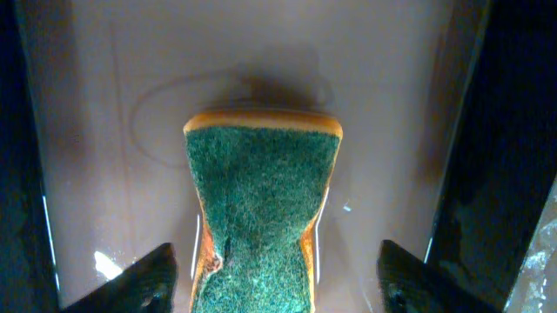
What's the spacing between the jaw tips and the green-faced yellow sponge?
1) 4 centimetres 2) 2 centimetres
1
